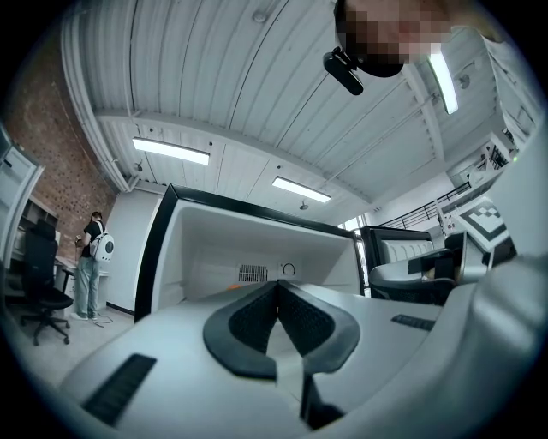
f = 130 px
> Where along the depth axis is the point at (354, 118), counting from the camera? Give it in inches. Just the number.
49.8
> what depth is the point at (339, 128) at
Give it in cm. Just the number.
142.5
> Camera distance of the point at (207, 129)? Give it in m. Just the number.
1.314
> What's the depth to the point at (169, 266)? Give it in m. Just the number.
0.138
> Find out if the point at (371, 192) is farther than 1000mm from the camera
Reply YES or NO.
YES
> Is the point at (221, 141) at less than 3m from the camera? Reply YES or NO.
YES
